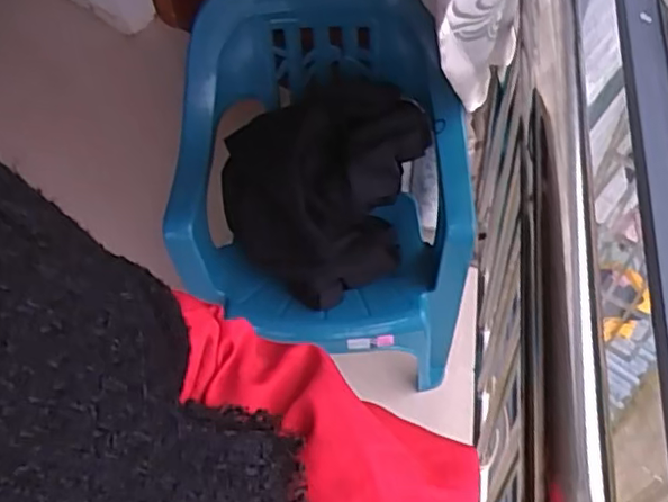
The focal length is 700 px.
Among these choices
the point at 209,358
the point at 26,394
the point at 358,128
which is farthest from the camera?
the point at 358,128

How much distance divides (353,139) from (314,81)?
164 millimetres

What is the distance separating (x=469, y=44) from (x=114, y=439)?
741 mm

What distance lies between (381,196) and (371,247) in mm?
110

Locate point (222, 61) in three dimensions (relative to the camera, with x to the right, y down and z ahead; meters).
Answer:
(-0.184, -0.311, 1.142)

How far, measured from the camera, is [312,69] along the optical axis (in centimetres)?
122.2

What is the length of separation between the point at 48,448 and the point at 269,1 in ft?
3.453

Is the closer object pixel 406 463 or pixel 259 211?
pixel 406 463

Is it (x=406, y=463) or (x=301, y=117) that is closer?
(x=406, y=463)

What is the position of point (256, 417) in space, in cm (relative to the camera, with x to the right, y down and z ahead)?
(-3.2, 6.9, 29.1)

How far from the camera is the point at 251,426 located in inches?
11.39

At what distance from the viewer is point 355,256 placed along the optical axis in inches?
47.68

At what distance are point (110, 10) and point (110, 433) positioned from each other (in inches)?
76.24

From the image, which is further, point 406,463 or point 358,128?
point 358,128

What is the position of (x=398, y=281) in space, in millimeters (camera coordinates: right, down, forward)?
(113, 54, 1221)

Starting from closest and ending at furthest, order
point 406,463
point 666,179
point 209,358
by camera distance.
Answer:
point 406,463
point 209,358
point 666,179

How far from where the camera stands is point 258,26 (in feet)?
3.843

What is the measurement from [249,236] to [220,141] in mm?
175

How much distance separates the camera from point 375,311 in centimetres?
120.9

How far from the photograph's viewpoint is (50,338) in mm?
225

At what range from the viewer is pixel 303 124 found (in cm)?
118.0

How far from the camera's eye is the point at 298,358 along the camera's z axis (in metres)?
0.407

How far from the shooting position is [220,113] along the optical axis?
3.970ft
